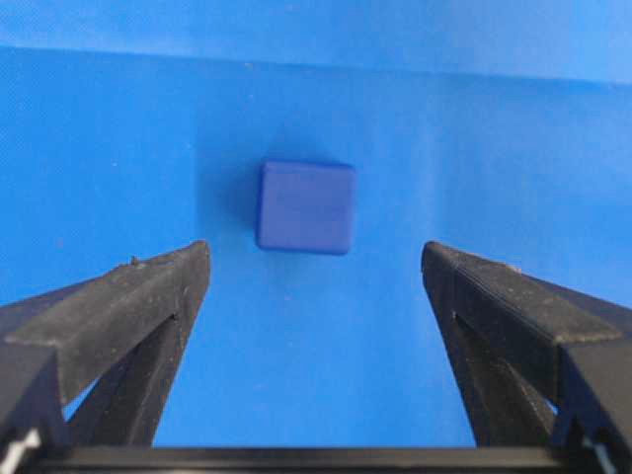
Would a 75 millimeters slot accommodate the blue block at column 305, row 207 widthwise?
yes

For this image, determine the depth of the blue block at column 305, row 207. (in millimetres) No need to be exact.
263 millimeters

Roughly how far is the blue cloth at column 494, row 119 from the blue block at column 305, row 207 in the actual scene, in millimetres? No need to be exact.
109 millimeters

